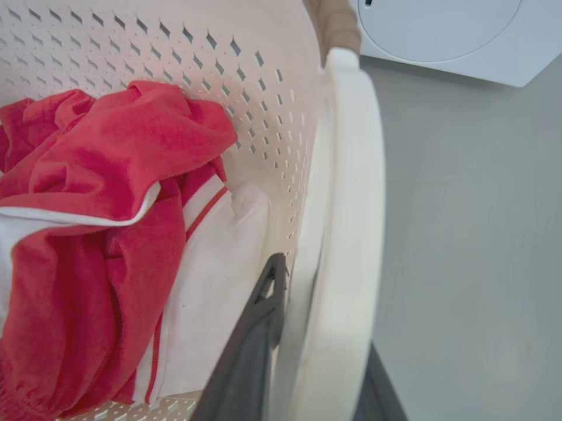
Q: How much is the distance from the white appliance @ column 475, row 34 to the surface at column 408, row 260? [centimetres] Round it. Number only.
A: 16
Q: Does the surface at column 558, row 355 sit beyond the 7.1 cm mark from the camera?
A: yes
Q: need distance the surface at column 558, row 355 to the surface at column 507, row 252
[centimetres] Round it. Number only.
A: 8
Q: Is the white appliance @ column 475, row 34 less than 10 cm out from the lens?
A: no
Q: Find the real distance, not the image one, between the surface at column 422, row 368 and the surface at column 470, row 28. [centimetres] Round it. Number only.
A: 23
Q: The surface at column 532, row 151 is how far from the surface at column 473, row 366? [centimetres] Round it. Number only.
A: 16
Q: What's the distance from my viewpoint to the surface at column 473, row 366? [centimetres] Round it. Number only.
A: 18
